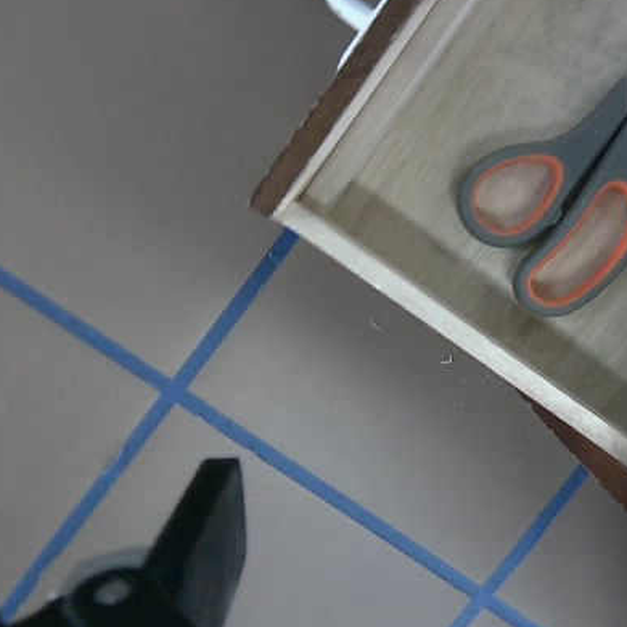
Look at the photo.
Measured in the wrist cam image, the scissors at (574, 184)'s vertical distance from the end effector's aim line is 46 millimetres up.
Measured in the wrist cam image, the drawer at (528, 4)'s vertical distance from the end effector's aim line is 121 millimetres up.
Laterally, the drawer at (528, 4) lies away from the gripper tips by 32 millimetres right.
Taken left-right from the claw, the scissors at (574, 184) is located 52 millimetres right.
